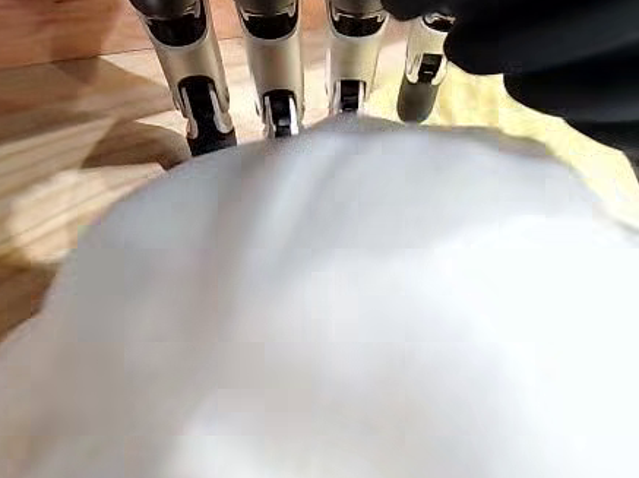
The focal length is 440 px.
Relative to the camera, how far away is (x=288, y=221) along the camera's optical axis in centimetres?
7.8

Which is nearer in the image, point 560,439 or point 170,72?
point 560,439

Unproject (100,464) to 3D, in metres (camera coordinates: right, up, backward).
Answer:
(-0.032, -0.032, -0.064)

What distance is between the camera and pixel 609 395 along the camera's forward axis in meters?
0.067

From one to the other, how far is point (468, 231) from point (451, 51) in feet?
0.101

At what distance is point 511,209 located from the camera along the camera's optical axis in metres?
0.079

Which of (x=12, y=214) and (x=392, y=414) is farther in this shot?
(x=12, y=214)

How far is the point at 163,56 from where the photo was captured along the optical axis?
0.103m

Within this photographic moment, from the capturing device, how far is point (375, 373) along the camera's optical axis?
0.218 ft

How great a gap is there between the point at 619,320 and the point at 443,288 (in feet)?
0.102

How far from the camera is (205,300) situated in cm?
7.4

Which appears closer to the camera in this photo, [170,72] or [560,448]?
[560,448]

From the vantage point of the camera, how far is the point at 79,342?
7.7 cm

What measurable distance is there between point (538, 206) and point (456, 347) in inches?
1.30

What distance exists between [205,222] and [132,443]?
0.038 meters

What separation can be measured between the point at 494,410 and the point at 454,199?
35 mm

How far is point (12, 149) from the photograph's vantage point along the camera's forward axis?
0.430 feet

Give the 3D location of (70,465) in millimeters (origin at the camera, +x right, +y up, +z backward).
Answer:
(-37, -33, -66)

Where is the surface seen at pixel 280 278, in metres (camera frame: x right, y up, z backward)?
(-0.007, -0.007, -0.073)

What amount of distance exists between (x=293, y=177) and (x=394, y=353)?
0.037 m

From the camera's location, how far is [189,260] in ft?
0.260
